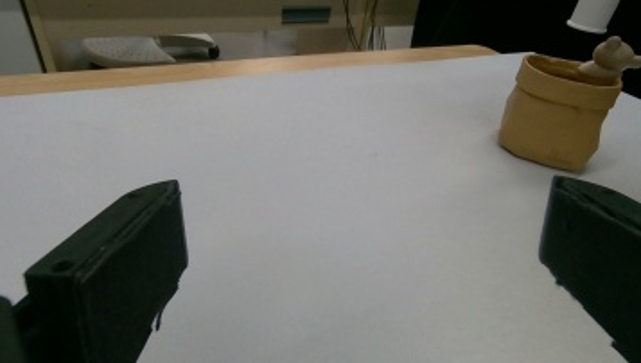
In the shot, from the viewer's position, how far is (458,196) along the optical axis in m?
0.290

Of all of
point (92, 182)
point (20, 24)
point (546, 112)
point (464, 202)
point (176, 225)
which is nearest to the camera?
point (176, 225)

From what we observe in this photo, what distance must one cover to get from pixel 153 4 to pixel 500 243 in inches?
52.52

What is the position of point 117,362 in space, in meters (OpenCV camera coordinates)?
(-0.034, 0.030, 0.066)

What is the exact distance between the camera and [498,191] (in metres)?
0.301

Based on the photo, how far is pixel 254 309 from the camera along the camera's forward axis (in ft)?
0.642

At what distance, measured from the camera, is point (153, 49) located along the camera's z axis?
5.574 ft

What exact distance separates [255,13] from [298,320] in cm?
141.1

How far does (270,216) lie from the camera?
9.83 inches

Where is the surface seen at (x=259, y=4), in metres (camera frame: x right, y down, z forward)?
(-0.221, -0.640, 1.390)

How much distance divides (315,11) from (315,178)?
1369mm

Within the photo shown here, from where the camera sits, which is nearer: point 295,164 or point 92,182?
point 92,182

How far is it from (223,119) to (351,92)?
0.479ft

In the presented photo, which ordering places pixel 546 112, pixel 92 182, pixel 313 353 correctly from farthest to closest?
pixel 546 112, pixel 92 182, pixel 313 353

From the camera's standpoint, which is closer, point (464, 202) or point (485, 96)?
point (464, 202)

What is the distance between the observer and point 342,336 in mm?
189

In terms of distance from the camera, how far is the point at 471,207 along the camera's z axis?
0.281 metres

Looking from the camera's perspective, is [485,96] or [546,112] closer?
[546,112]

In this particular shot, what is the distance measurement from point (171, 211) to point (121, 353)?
0.094 feet

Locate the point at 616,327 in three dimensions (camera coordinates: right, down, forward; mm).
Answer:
(56, 28, 74)

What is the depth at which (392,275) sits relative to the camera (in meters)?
0.223

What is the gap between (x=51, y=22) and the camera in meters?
1.147

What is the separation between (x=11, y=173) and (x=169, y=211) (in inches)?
9.51
